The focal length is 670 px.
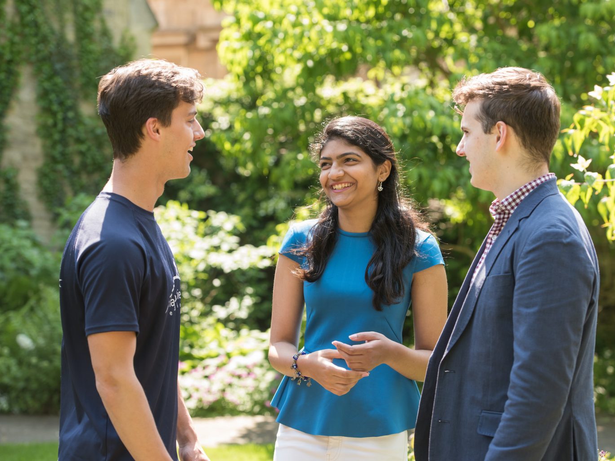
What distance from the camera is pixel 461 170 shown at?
237 inches

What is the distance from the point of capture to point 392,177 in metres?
2.91

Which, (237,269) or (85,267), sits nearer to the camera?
(85,267)

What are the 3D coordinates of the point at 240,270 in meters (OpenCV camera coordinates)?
(-0.97, 0.58, 9.73)

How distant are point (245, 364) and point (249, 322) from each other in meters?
1.89

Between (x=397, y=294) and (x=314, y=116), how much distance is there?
470 centimetres

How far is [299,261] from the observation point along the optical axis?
2.75m

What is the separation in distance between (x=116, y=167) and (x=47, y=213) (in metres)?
9.81

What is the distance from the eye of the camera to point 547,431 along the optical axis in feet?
5.50

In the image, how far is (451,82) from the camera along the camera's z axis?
599cm

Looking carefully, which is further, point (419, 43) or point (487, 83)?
point (419, 43)

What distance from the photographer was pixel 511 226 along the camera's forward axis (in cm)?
190

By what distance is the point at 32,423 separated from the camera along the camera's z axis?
689 cm

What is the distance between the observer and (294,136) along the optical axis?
706 centimetres

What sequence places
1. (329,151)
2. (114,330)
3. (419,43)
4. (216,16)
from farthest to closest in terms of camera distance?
(216,16) > (419,43) > (329,151) > (114,330)

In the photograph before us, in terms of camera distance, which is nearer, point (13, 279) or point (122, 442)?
point (122, 442)

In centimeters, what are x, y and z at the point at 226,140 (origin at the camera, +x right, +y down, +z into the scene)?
(-85, -94, 702)

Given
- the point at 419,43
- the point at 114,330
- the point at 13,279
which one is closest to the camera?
the point at 114,330

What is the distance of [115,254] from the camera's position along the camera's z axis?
69.6 inches

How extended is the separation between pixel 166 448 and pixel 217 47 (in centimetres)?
569

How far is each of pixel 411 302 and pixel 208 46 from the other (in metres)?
13.6

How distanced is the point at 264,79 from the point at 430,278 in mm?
4901

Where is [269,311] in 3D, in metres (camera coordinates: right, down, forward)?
(-0.56, 1.20, 9.92)
